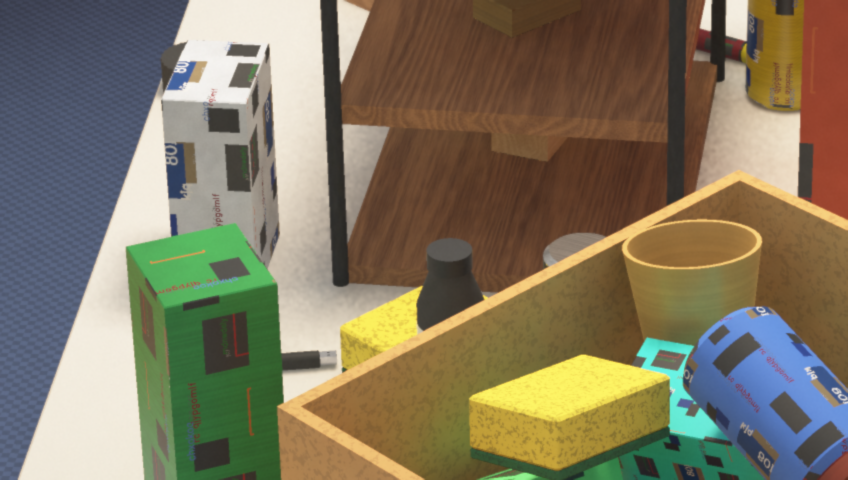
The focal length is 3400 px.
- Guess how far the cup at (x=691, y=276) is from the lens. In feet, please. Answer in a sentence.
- From the look of it, the cup at (x=691, y=276) is 6.9 feet from the camera.
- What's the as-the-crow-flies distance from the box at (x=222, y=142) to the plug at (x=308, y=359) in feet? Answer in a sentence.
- The distance separating the box at (x=222, y=142) and the plug at (x=308, y=359) is roughly 0.5 feet.
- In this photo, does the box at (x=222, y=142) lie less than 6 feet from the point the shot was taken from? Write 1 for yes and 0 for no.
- 0
